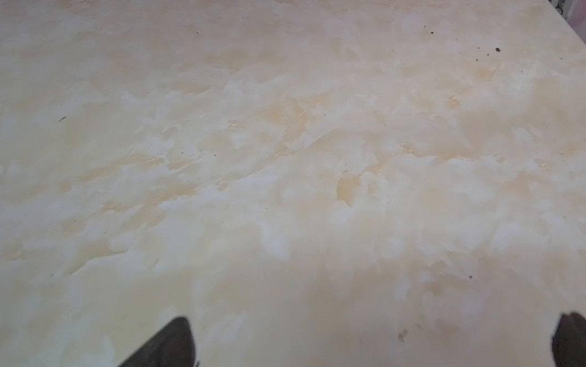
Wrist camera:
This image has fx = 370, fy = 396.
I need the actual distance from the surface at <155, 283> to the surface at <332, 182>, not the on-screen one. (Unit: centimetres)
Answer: 10.6 centimetres
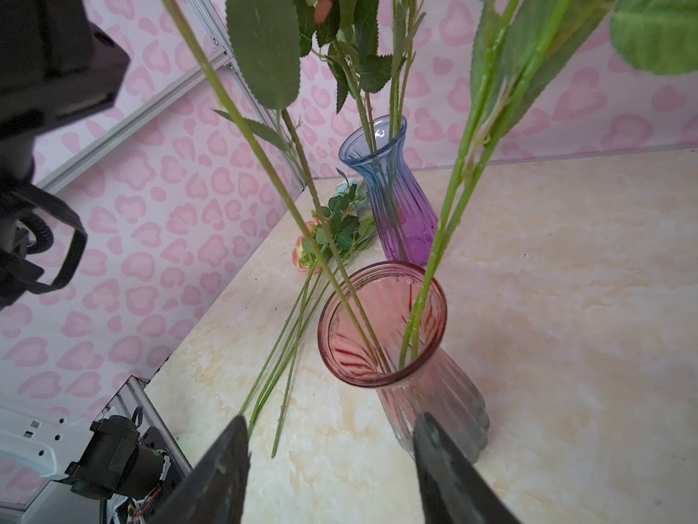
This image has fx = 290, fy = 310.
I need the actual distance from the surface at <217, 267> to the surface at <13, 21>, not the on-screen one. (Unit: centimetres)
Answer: 81.2 centimetres
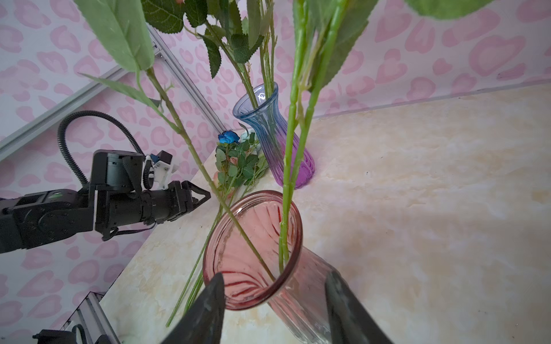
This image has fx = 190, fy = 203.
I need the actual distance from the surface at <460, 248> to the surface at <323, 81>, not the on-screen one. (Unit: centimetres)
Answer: 31.2 centimetres
